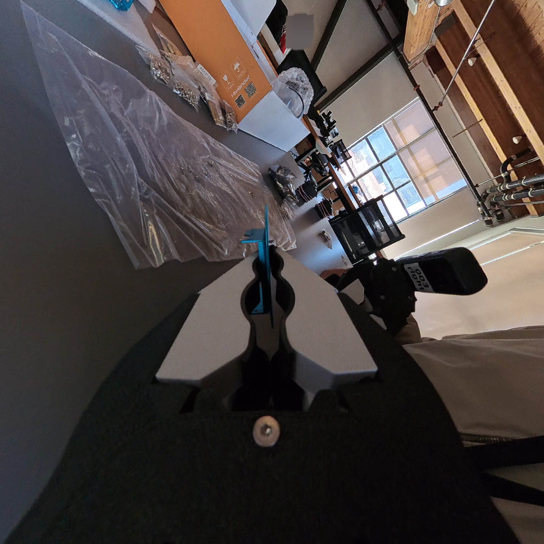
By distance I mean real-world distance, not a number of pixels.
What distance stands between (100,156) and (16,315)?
118mm

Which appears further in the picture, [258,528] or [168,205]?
[168,205]

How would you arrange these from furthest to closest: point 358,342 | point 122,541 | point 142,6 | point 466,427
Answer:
point 142,6 > point 466,427 > point 358,342 > point 122,541

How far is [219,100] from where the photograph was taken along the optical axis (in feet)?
1.208

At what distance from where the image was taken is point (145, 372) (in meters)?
0.065

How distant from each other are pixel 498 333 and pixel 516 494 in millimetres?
241

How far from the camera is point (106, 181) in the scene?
0.506 feet

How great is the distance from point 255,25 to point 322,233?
1.945 feet

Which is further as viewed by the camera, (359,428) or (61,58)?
(61,58)

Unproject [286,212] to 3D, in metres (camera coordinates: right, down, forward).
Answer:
(0.026, -0.110, 0.419)

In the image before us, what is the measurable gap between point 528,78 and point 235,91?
5136 millimetres

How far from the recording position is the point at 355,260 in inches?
91.28

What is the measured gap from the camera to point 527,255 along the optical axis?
319.9cm

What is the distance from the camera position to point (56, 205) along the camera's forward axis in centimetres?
12.4

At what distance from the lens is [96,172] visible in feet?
0.497

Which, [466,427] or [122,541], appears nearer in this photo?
[122,541]

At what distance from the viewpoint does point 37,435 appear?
0.085 m

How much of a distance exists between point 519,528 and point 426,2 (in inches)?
227.85

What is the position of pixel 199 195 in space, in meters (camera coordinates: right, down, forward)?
(-0.073, -0.078, 0.235)

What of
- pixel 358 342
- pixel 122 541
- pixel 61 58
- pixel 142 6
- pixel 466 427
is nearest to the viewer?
pixel 122 541

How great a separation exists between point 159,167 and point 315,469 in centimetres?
23.2

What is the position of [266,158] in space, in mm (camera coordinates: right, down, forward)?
(-11, -244, 491)

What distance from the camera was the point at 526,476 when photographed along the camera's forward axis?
0.604 feet
